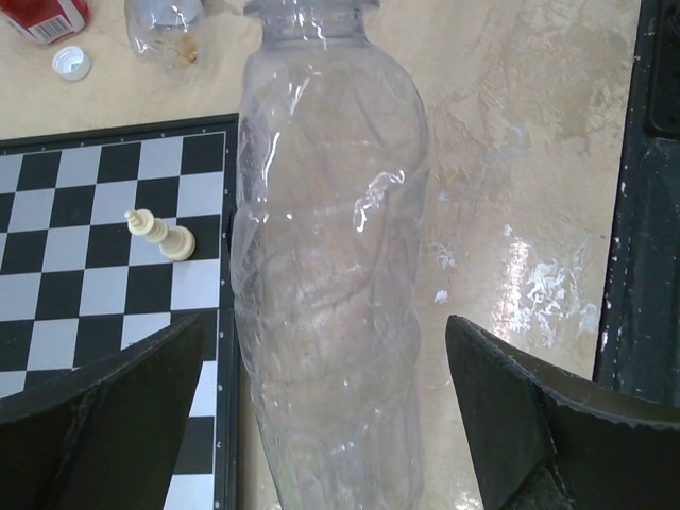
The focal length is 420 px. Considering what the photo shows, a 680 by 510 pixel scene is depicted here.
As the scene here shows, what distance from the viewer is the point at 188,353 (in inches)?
5.18

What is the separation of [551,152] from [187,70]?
32.2 cm

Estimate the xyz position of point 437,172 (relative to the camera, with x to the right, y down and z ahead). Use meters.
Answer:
(0.071, -0.067, 0.323)

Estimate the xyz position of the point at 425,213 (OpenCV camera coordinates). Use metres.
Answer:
(0.060, -0.034, 0.315)

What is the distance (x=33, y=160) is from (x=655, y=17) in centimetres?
52.7

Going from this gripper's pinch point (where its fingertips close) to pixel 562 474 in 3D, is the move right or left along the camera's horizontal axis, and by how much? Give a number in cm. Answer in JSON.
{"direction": "right", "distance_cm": 4.5}

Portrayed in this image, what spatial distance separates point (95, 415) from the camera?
0.082 metres

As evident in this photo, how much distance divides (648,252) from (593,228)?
0.124 feet

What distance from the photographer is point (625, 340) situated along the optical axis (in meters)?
0.272

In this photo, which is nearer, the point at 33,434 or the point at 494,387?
the point at 33,434

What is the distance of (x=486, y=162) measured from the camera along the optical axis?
1.054 feet

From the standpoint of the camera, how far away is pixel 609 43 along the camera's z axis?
337mm

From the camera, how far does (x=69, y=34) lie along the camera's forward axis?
0.403 m

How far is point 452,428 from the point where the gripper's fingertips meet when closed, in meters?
0.171

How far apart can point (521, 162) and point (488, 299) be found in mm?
112

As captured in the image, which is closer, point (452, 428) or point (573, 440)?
point (573, 440)

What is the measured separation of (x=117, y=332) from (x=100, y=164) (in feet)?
0.461

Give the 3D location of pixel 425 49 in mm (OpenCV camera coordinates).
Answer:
(68, -180, 355)

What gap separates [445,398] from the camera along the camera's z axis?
278 millimetres

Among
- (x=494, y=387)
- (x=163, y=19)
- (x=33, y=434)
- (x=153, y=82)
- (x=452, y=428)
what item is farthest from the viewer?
(x=153, y=82)

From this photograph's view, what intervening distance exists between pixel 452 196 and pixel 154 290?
0.232 metres

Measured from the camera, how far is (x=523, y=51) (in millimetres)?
344

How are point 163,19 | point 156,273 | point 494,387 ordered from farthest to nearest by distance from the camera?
point 163,19 > point 156,273 > point 494,387

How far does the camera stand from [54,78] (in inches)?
15.40

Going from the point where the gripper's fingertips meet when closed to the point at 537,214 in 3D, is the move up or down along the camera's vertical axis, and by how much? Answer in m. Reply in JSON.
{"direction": "up", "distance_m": 0.057}

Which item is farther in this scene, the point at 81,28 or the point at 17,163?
the point at 81,28

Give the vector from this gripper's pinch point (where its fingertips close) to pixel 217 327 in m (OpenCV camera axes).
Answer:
(-0.082, 0.024, 0.139)
